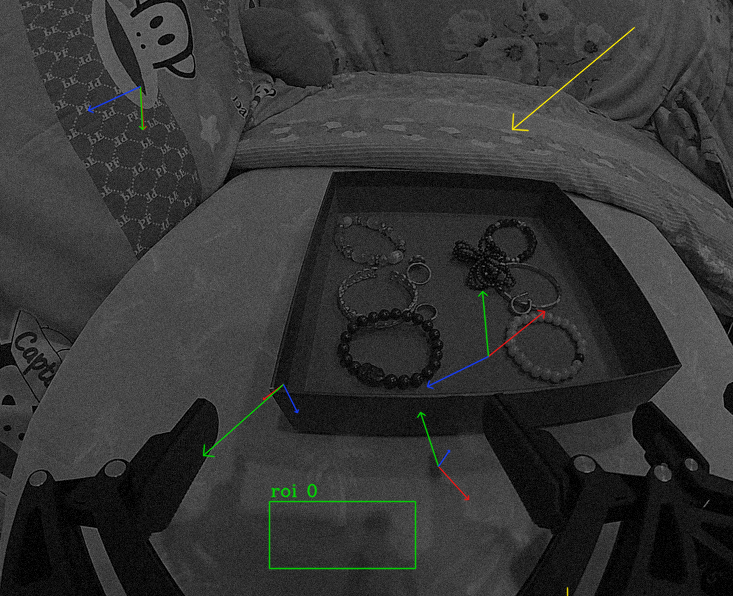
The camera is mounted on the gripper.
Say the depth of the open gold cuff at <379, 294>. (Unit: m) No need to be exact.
It's about 0.25 m away.
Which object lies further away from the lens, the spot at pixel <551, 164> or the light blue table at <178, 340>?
the spot at pixel <551, 164>
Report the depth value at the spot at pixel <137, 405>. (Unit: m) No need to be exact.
The depth is 0.18 m.
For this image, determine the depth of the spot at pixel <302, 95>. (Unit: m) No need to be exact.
Depth: 0.69 m.
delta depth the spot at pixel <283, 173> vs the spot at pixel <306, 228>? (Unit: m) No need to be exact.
Something like 0.12 m.
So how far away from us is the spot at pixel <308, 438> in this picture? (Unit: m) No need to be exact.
Close to 0.17 m.
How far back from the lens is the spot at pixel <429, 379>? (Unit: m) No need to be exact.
The camera is 0.19 m from the spot at pixel <429, 379>.
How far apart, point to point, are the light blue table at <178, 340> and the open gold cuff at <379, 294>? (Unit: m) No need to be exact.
Roughly 0.16 m.
